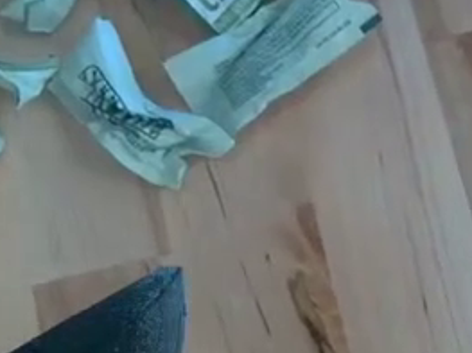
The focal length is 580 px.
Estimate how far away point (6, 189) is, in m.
0.179
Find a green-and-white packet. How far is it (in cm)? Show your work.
Pixel: (149, 135)
Opposite edges: (73, 54), (185, 160)
Apparent size = √((185 - 73)² + (160 - 54)²) = 154 px
True size ≈ 4.7 cm
Depth = focal length × true size / apparent size = 580 × 4.7 / 154 = 17.7 cm
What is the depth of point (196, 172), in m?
0.176
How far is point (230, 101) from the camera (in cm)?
17.4
